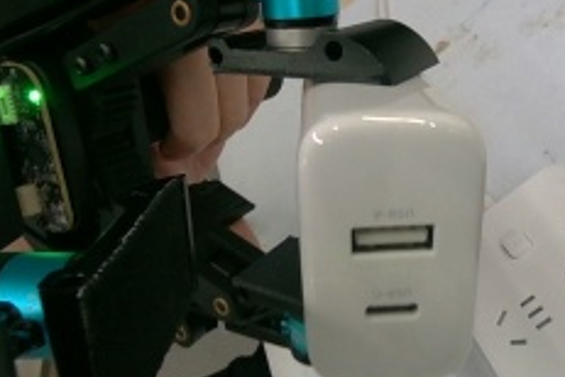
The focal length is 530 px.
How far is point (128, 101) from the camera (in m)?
0.16
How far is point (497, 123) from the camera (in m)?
0.35
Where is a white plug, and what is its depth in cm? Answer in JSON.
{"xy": [392, 153], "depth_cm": 8.0}
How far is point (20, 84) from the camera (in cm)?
14.9
